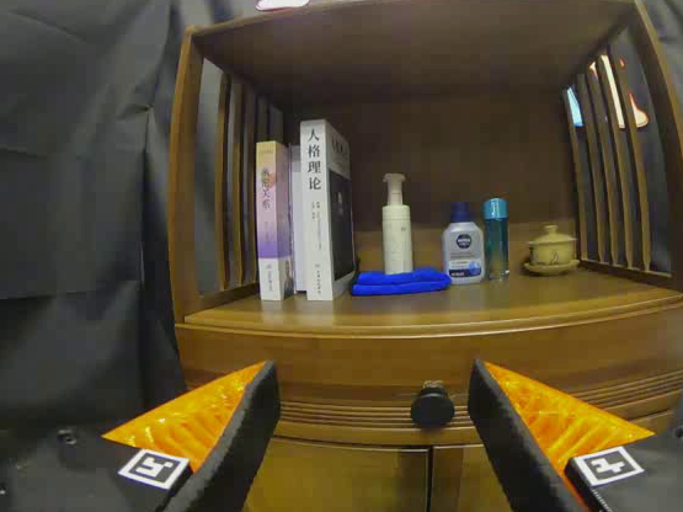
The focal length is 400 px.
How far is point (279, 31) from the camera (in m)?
0.432
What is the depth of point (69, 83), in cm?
71.0
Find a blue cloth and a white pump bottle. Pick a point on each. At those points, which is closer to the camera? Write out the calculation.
Blue cloth: at (374, 282), depth ≈ 52.8 cm
White pump bottle: at (396, 212), depth ≈ 60.3 cm
Depths: 52.8 < 60.3
Answer: blue cloth
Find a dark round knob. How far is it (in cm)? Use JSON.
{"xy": [435, 405], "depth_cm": 28.4}
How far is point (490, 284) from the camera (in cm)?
54.5
